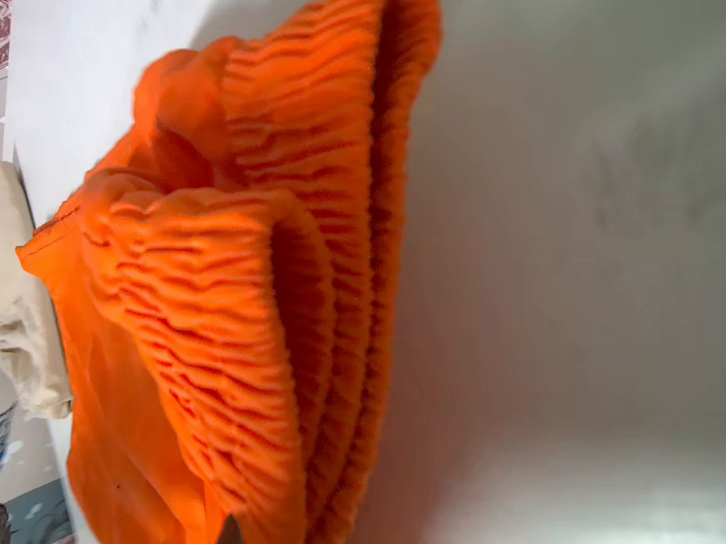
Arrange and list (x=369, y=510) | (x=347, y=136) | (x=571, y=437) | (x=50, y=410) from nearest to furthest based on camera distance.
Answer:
(x=347, y=136)
(x=571, y=437)
(x=369, y=510)
(x=50, y=410)

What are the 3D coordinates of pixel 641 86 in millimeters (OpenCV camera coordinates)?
(49, -32, 97)

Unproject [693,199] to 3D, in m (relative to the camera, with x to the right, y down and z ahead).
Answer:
(0.057, -0.012, 0.095)

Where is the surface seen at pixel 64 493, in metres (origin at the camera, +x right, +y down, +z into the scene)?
(-0.512, 0.356, 0.722)

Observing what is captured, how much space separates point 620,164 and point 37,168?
21.21 inches

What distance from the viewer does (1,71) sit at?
52.4 centimetres

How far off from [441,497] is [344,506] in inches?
2.78

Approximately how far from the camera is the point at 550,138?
10.9 cm

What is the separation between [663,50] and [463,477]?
0.345 feet

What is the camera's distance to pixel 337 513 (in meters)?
0.083

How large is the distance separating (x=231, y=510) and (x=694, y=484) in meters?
0.089

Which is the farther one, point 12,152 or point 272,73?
point 12,152

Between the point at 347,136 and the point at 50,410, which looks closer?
the point at 347,136

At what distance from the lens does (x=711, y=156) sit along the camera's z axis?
9.2 centimetres

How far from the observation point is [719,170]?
0.302 feet

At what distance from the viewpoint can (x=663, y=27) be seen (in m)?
0.093

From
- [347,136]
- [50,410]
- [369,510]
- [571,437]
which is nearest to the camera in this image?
[347,136]

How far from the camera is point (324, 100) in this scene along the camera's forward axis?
91mm

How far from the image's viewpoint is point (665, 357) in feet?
0.337

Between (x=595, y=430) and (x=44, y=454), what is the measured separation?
891mm

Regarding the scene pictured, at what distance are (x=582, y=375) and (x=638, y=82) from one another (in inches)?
2.24

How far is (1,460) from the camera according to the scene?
0.678 metres
